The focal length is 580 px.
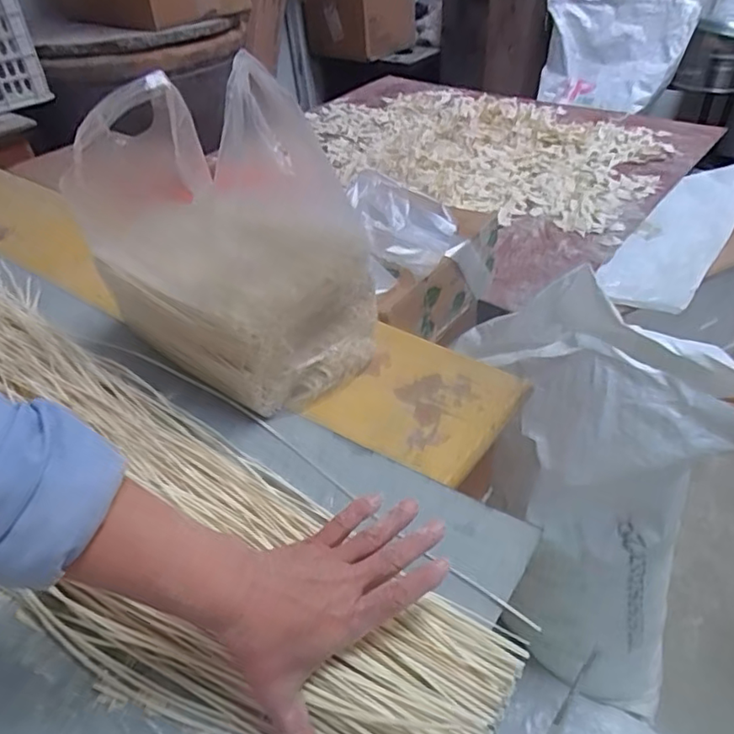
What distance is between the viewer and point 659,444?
69.0 centimetres

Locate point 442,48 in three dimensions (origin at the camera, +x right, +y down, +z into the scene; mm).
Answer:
(316, -1337, 2417)

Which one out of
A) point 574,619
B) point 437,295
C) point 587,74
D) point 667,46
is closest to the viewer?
point 437,295

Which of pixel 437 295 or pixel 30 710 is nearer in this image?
pixel 30 710

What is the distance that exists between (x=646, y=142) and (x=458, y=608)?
157.4cm

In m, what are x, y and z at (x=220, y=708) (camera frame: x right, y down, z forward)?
(-0.103, 0.239, 0.407)

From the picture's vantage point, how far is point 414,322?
2.656ft

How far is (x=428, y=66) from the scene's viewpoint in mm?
2409

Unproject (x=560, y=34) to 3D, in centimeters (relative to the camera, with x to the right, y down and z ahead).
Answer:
(71.6, -123.4, 213.4)

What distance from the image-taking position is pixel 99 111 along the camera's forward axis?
56.5 cm

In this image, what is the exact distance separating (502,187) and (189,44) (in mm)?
915

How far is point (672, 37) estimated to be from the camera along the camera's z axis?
1939 millimetres

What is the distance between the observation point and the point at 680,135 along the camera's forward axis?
1607 millimetres

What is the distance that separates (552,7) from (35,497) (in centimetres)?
239.2

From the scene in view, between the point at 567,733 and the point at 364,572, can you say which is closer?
the point at 364,572

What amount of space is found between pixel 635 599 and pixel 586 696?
1.041 ft

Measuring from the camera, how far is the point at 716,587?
4.329 ft

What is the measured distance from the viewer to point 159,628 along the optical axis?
43.5 centimetres

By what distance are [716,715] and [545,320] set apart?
88.7cm

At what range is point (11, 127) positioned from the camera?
1.426m

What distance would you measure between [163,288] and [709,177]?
1.436m

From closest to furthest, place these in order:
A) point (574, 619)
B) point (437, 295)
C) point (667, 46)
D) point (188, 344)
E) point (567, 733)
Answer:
point (188, 344), point (437, 295), point (574, 619), point (567, 733), point (667, 46)

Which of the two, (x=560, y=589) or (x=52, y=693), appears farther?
(x=560, y=589)
